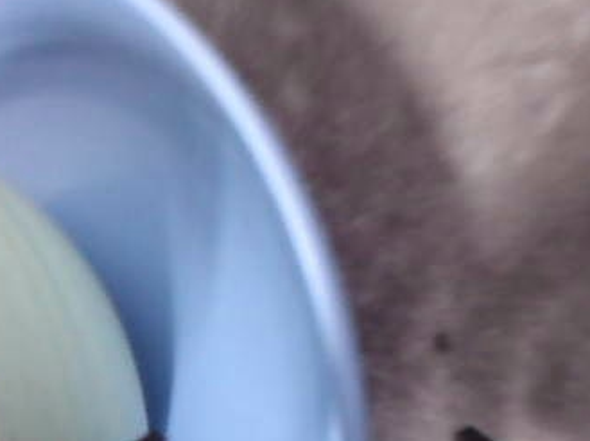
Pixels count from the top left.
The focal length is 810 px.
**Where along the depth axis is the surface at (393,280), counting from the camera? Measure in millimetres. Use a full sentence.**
The photo places the surface at (393,280) at a depth of 142 millimetres.

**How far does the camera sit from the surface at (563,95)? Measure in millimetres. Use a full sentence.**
Judging by eye, the surface at (563,95) is 125 millimetres from the camera.

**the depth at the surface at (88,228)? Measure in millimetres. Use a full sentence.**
The surface at (88,228) lies at roughly 184 millimetres from the camera.

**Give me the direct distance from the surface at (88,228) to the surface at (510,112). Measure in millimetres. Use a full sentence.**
The distance from the surface at (88,228) to the surface at (510,112) is 99 millimetres.

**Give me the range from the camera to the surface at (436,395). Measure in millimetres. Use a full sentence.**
Judging by eye, the surface at (436,395) is 137 millimetres from the camera.

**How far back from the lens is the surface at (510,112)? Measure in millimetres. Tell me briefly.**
The depth at the surface at (510,112) is 129 millimetres.

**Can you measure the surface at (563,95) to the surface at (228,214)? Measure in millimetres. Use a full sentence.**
The straight-line distance between the surface at (563,95) and the surface at (228,214) is 66 millimetres.

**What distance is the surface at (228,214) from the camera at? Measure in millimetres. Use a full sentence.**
The range from the camera to the surface at (228,214) is 159 millimetres.

